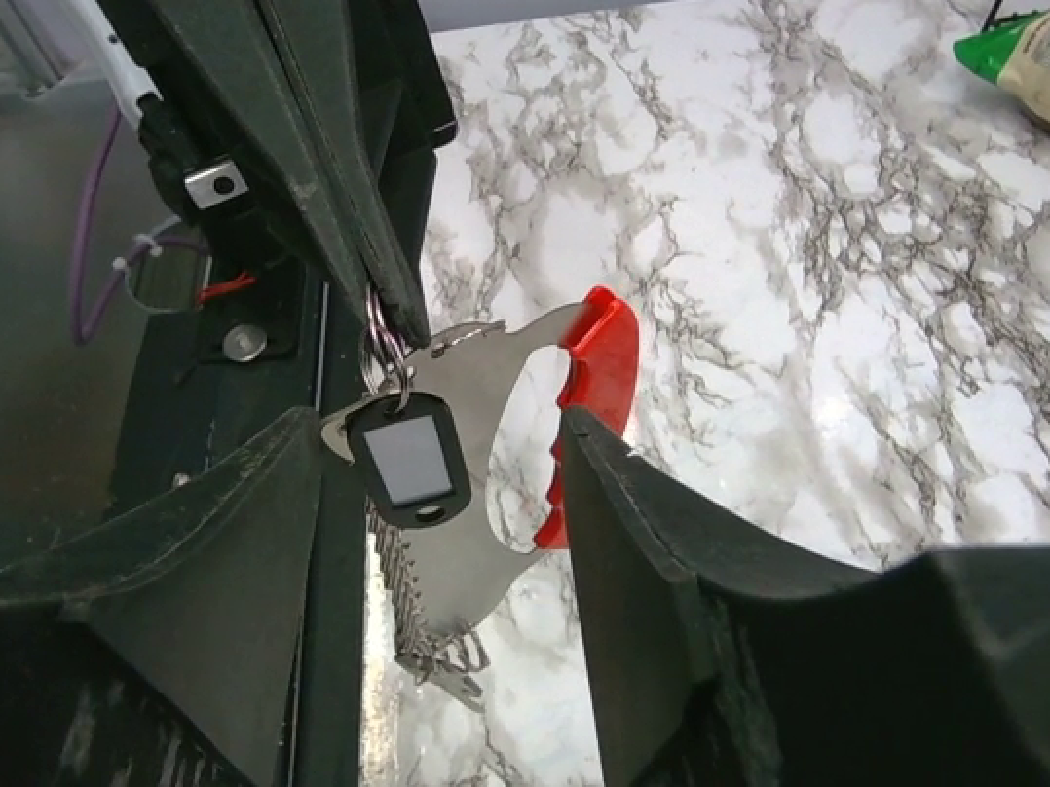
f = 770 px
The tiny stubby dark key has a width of 2 cm.
